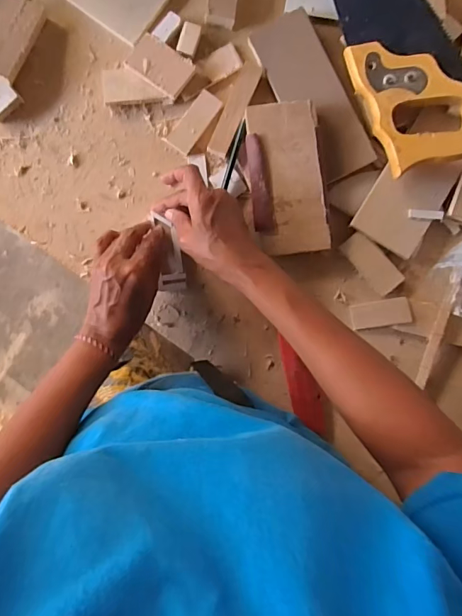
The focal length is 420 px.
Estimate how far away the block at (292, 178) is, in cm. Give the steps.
Opposite edges: (275, 102), (294, 254)
True size ≈ 15.9 cm
Size in pixels = √((294 - 275)² + (254 - 102)²) = 153 px
Distance from the camera = focal length · true size / size in pixels = 420 · 15.9 / 153 = 43.6 cm
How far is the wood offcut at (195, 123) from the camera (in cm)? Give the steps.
Opposite edges: (215, 96), (175, 150)
True size ≈ 7.4 cm
Size in pixels = √((215 - 175)² + (150 - 96)²) = 67 px
Distance from the camera = focal length · true size / size in pixels = 420 · 7.4 / 67 = 46.4 cm
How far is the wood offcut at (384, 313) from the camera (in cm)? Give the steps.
Opposite edges: (348, 318), (411, 309)
True size ≈ 6.7 cm
Size in pixels = √((411 - 348)² + (318 - 309)²) = 64 px
Distance from the camera = focal length · true size / size in pixels = 420 · 6.7 / 64 = 44.0 cm
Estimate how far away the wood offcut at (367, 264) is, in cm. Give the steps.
Opposite edges: (348, 238), (393, 291)
True size ≈ 7.4 cm
Size in pixels = √((393 - 348)² + (291 - 238)²) = 70 px
Distance from the camera = focal length · true size / size in pixels = 420 · 7.4 / 70 = 44.4 cm
